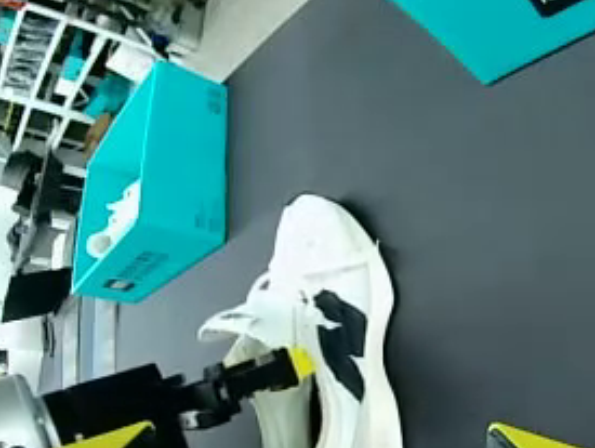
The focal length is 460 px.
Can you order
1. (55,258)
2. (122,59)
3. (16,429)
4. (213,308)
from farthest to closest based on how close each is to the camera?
(122,59) → (55,258) → (213,308) → (16,429)

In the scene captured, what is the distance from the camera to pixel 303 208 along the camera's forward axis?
0.44 metres

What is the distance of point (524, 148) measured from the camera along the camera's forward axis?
331 millimetres

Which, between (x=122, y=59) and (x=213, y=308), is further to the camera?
(x=122, y=59)

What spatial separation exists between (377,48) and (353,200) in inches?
7.30

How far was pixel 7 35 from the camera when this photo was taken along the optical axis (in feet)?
9.20

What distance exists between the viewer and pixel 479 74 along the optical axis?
14.11 inches

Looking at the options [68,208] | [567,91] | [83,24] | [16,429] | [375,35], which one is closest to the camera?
[16,429]

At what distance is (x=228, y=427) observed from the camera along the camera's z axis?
55.1cm

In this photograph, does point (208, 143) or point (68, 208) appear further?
point (68, 208)

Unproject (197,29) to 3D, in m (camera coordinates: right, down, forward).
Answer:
(-0.794, -1.547, 3.309)

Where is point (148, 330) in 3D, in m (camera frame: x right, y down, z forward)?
(-0.285, 0.196, 0.813)

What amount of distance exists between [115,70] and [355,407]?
144.63 inches

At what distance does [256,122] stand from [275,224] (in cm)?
18.5

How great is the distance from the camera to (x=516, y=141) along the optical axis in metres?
0.34

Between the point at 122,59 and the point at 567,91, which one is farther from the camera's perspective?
the point at 122,59

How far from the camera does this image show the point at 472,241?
351 mm

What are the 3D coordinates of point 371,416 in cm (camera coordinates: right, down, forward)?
(6.0, 15.8, 34.7)

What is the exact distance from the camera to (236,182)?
0.67m

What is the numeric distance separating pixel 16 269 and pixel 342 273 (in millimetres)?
4379

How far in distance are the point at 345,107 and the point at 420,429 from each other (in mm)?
357

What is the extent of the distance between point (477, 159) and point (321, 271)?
0.17 metres

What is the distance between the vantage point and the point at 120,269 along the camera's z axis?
709 millimetres
